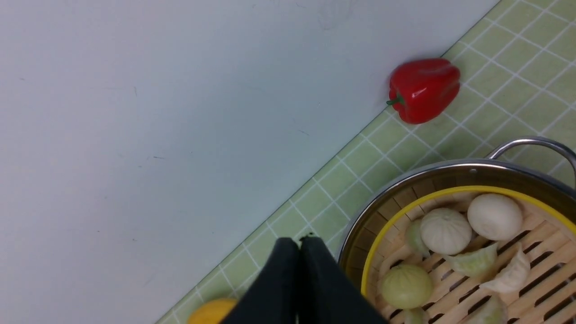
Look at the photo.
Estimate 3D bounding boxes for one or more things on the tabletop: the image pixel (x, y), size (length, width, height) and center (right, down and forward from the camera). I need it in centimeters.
1. red bell pepper: [420, 90]; [8.7, 6.0, 7.7]; [17.8, -8.6, 52.5] cm

